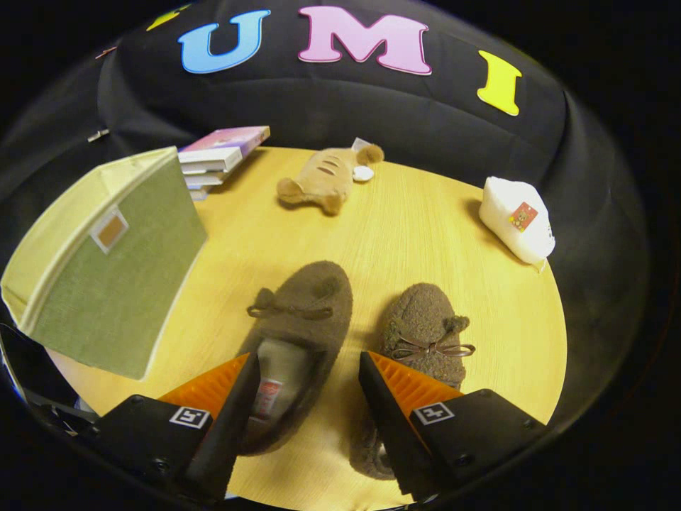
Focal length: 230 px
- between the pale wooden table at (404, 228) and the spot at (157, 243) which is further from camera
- the pale wooden table at (404, 228)
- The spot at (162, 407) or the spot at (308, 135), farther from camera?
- the spot at (308, 135)
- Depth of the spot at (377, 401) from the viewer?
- 9.6 centimetres
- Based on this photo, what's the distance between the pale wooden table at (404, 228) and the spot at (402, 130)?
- 42.2 centimetres
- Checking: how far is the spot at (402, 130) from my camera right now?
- 58.0 centimetres
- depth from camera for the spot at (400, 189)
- 48.1 centimetres
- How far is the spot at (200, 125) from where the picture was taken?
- 61.6 centimetres
